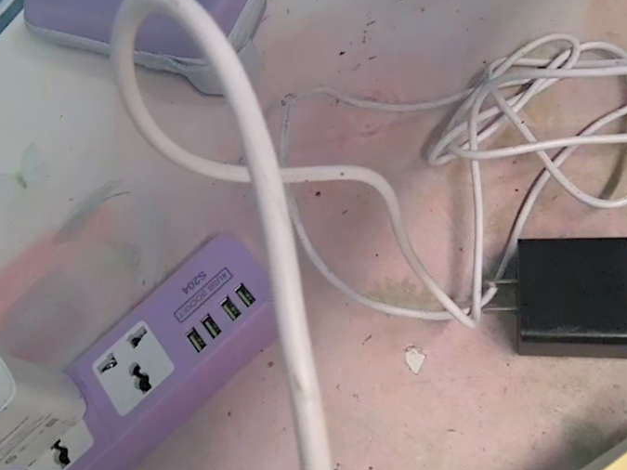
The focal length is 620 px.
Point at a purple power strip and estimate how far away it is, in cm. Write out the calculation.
Pixel: (196, 330)
Edges: (94, 343), (175, 429)
Span in the image = √((175 − 94)² + (429 − 343)²) = 118 px
True span ≈ 5.6 cm
Distance from the camera = focal length × true span ÷ span in the image = 620 × 5.6 ÷ 118 = 29.4 cm
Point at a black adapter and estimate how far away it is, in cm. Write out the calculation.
Pixel: (580, 302)
Edges: (579, 238), (581, 356)
Span in the image = √((581 − 579)² + (356 − 238)²) = 118 px
True span ≈ 4.9 cm
Distance from the camera = focal length × true span ÷ span in the image = 620 × 4.9 ÷ 118 = 25.7 cm
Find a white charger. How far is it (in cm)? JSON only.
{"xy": [4, 407], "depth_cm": 24.8}
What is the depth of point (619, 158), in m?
0.318
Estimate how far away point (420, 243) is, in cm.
32.4
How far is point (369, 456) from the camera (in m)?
0.288
